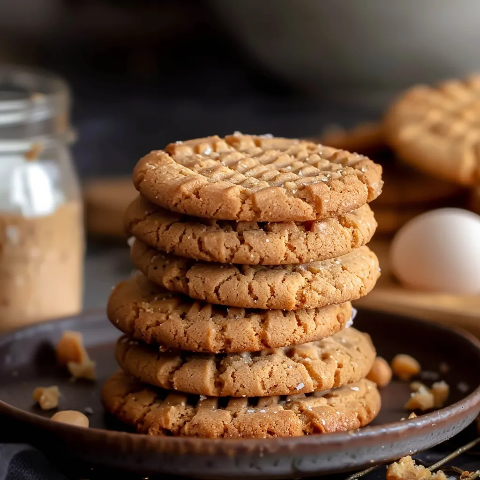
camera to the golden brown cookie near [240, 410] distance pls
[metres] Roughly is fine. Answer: The camera is 0.32 metres from the golden brown cookie near [240, 410].
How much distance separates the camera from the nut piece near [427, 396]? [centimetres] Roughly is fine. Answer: Approximately 36 centimetres.
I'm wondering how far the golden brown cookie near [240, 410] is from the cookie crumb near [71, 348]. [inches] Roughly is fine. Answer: I'd say 3 inches.
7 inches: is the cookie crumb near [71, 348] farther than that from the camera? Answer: Yes.
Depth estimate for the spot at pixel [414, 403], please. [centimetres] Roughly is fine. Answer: Around 36 centimetres.
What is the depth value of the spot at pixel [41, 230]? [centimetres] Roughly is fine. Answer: It's roughly 44 centimetres from the lens.
